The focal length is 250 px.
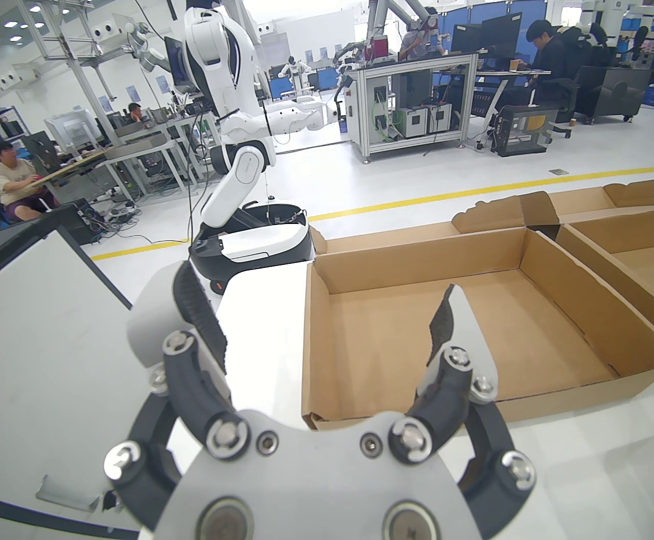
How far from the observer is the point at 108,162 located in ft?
9.534

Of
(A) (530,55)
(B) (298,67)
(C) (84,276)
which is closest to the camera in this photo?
(C) (84,276)

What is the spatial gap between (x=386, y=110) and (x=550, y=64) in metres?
1.741

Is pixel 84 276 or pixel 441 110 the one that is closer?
pixel 84 276

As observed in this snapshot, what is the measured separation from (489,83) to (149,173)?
454.5 cm

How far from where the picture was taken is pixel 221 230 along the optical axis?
4.817 feet

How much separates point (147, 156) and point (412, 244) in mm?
4162

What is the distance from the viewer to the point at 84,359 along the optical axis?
385mm

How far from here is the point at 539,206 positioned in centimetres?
34.3

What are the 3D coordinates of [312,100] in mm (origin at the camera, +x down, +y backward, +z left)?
(-731, -1009, 26)

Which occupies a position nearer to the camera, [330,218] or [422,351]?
[422,351]

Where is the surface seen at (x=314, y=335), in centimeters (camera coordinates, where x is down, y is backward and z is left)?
(6.7, -26.2, 0.5)

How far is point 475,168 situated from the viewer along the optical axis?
2330 mm

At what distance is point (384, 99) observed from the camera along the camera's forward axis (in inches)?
102.83

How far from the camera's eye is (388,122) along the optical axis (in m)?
2.758

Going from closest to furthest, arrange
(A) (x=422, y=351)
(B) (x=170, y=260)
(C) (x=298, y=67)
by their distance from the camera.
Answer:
(A) (x=422, y=351), (B) (x=170, y=260), (C) (x=298, y=67)

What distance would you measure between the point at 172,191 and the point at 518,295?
155.54 inches

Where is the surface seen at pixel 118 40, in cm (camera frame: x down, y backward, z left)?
(-291.6, -271.1, 251.8)

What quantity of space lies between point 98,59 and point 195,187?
79.47 inches

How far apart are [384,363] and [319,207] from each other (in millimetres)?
2107

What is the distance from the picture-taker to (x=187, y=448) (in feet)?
0.814

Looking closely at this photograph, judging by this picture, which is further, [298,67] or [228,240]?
[298,67]

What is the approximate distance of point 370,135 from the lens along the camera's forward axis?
110.64 inches
